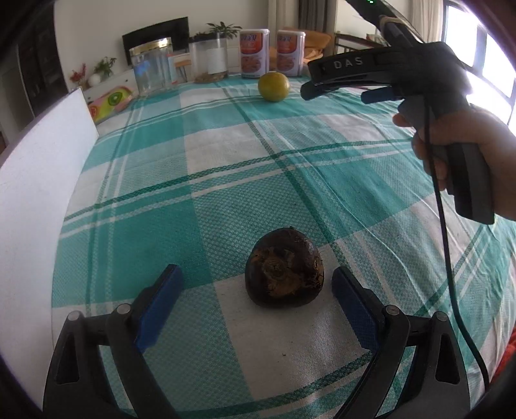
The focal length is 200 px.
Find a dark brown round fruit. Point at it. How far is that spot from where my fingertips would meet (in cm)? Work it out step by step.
Where the fingertips would meet: pixel (255, 265), depth ≈ 13.1 cm
Dark brown round fruit: pixel (283, 267), depth ≈ 9.1 cm
Forward = object depth - fingertip depth = 9.1 - 13.1 = -4.0 cm
Right of the fingertips ≈ 1.4 cm
Down from the fingertips ≈ -1.0 cm
Straight-line distance = √(forward² + right² + down²) = √((-4.0)² + 1.4² + (-1.0)²) = 4.4 cm
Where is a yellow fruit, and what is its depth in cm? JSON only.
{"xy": [273, 85], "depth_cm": 24.6}
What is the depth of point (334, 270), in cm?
10.6
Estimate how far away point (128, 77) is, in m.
1.662
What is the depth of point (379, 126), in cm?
23.8
